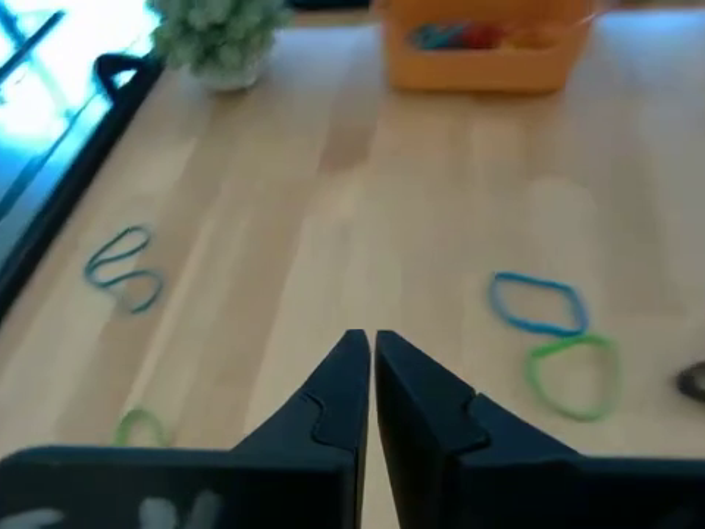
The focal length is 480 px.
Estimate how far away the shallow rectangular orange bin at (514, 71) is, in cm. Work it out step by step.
Physical size: about 17.8 cm
Edges: (384, 46), (583, 46)
Size in pixels = 583 - 384 = 199 px
Depth = focal length * physical size / size in pixels = 480 * 17.8 / 199 = 42.9 cm
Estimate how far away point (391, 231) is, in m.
0.399
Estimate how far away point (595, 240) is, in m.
0.362
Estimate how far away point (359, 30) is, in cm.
59.0
